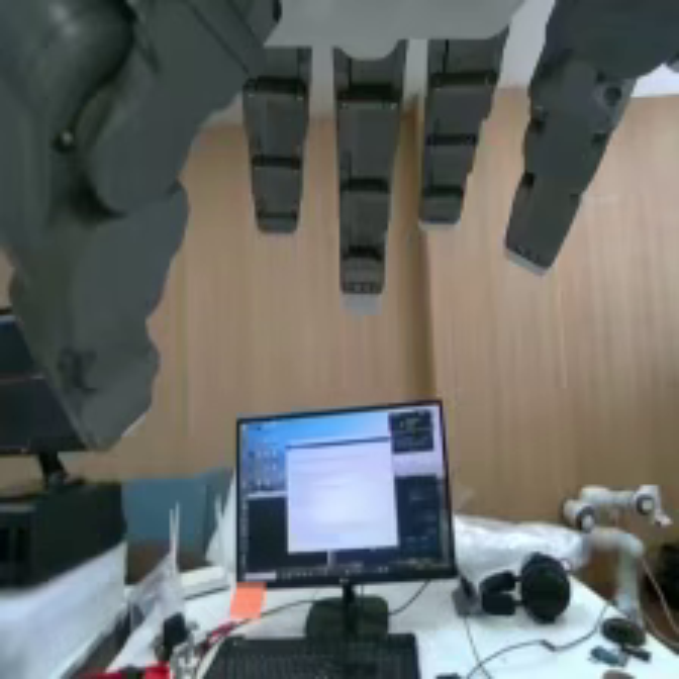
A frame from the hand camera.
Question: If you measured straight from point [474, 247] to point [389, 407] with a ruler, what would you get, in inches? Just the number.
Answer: 72.5

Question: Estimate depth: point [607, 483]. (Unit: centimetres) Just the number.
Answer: 261.6

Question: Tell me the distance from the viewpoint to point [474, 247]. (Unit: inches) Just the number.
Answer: 104.4

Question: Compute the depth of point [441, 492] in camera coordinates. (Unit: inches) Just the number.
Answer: 39.4

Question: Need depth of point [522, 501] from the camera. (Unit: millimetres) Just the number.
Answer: 2504

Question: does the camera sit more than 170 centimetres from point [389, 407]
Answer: No.

